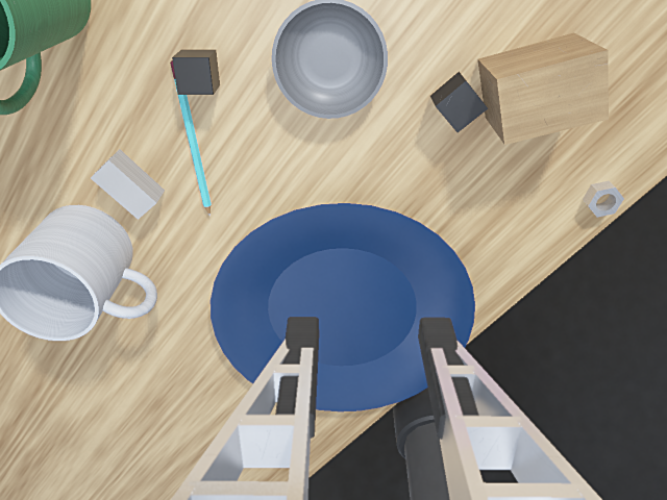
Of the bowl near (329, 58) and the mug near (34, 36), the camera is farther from the bowl.
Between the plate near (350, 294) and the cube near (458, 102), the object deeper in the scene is the plate.
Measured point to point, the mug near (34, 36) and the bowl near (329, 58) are 19.7 centimetres apart.
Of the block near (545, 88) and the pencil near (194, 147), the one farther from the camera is the pencil.
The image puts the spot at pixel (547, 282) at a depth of 85.0 centimetres.
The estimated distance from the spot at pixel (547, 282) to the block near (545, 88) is 54.7 centimetres.
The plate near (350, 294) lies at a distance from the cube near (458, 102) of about 21.1 centimetres.
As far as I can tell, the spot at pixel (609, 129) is 44.1 centimetres from the camera.
